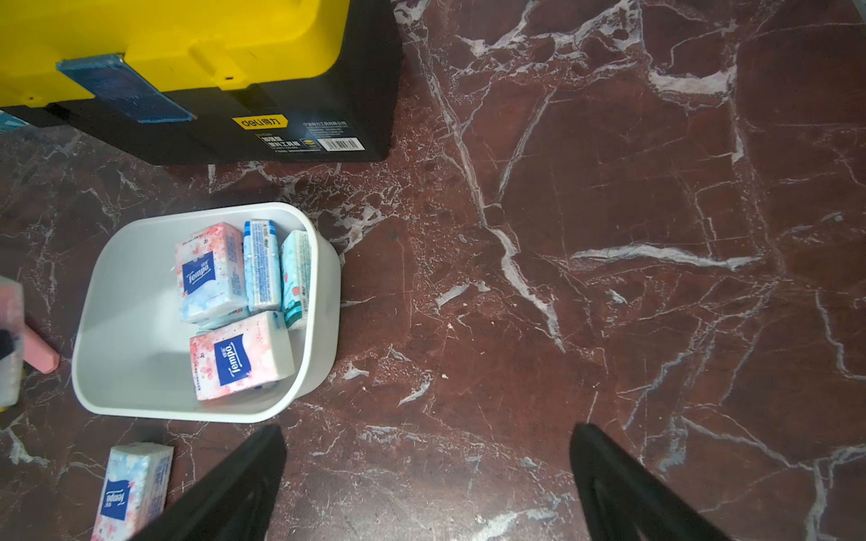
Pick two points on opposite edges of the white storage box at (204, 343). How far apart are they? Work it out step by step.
Actual size: about 16.6 cm
Endpoints: (202, 420), (210, 210)
Apparent size = sqrt((210 - 202)^2 + (420 - 210)^2) = 210 px
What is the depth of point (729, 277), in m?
0.231
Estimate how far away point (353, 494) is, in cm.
26.0
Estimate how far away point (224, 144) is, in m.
0.322
